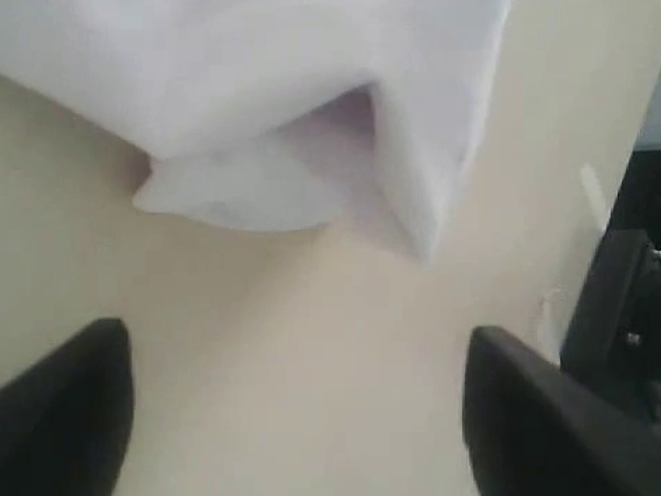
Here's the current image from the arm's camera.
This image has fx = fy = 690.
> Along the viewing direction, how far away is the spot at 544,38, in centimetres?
40.2 cm
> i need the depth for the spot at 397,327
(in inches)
11.2 in
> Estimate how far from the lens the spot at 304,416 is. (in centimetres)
24.2 cm
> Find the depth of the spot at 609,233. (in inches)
18.2 in
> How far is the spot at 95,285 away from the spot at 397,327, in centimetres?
13.8 cm
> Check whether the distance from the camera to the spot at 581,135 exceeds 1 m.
No
